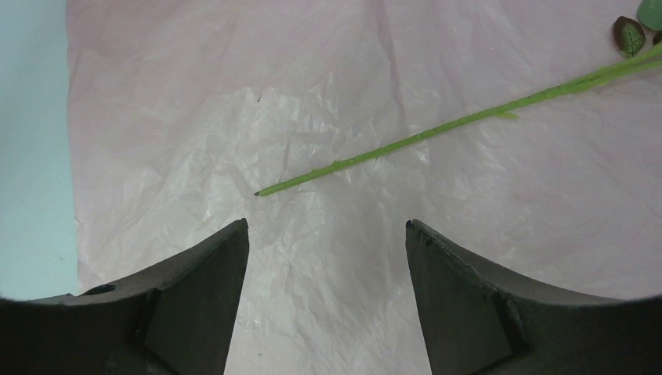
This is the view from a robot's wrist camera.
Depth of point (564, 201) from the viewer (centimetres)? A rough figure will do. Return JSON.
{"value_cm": 22}
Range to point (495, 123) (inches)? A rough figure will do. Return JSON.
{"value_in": 9}
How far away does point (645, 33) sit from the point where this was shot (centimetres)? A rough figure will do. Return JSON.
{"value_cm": 22}
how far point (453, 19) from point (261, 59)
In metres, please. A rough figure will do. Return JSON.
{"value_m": 0.15}
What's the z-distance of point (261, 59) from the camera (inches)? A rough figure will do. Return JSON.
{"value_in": 10}
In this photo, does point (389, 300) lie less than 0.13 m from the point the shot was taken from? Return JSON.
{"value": false}
